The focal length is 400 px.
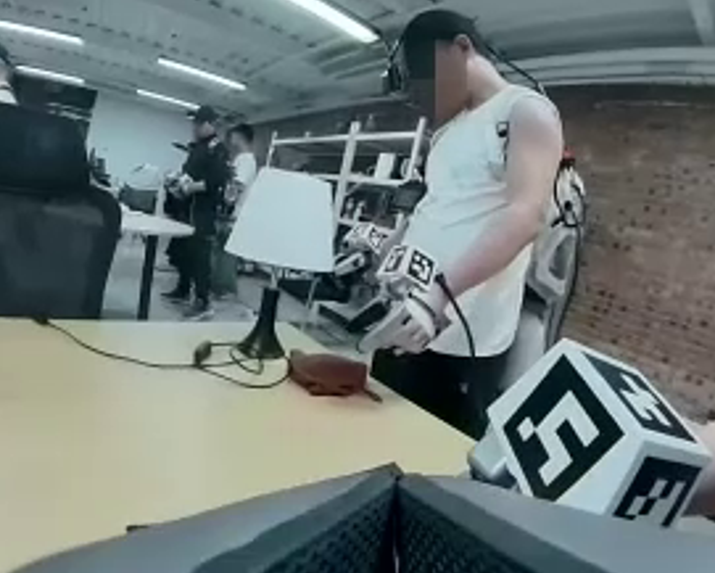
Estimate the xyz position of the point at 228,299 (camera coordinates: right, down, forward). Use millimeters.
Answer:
(-1243, 127, 3766)

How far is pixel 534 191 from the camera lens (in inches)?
26.71

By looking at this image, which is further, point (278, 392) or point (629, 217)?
point (629, 217)

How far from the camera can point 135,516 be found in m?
0.326

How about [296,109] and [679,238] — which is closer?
[679,238]

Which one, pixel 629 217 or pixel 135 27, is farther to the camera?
pixel 135 27

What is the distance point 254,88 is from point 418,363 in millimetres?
5184

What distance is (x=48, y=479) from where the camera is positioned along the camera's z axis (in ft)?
1.082

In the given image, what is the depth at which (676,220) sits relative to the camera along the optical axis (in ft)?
7.082

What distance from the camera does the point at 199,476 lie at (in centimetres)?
40.9

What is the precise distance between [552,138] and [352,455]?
0.664 m

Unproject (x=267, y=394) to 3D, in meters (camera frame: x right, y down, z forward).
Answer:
(-0.150, 0.179, 0.645)

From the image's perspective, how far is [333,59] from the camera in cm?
393.8

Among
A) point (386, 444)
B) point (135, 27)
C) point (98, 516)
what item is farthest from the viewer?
point (135, 27)

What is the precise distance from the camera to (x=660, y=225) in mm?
2244

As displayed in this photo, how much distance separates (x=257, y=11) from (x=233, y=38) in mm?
861

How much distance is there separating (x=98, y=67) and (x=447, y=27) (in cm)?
594.5

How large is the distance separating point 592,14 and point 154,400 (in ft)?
11.026

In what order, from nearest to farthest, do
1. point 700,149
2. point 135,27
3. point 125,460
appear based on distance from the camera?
1. point 125,460
2. point 700,149
3. point 135,27

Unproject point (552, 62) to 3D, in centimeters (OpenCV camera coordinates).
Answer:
(143.4, -169.2, 253.6)

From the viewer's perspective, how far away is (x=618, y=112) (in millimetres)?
2476

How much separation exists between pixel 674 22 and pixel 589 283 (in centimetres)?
198.4

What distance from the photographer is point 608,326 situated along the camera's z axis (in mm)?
2492
